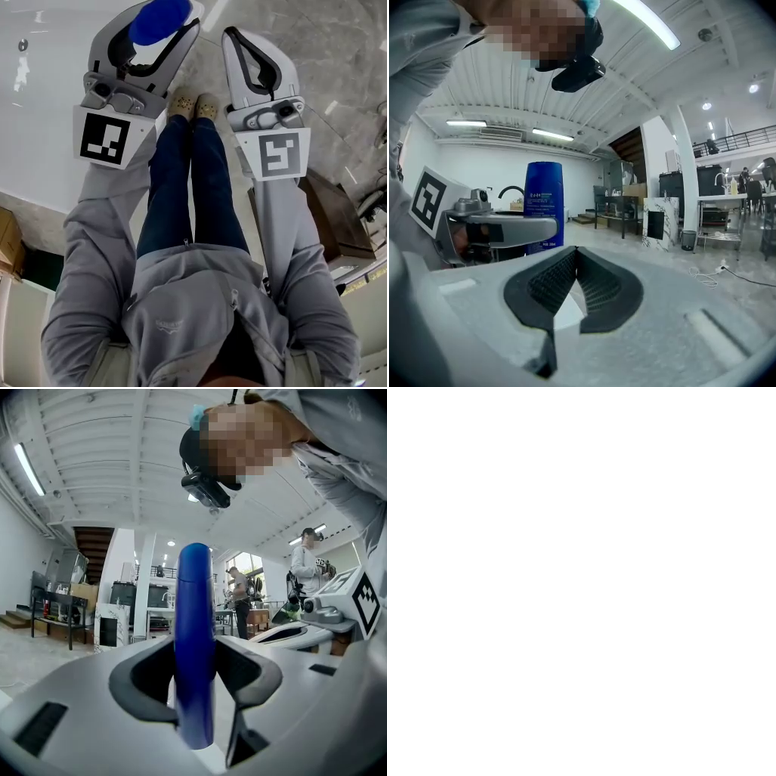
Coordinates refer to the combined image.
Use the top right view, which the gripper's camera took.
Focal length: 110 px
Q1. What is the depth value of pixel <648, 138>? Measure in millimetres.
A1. ~2404 millimetres

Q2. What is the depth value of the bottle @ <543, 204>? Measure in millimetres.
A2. ~137 millimetres

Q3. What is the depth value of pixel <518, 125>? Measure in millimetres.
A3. ~2728 millimetres

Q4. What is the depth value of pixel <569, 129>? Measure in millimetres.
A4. ~3147 millimetres

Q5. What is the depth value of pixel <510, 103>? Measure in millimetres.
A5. ~1883 millimetres

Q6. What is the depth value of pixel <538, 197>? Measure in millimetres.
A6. ~137 millimetres

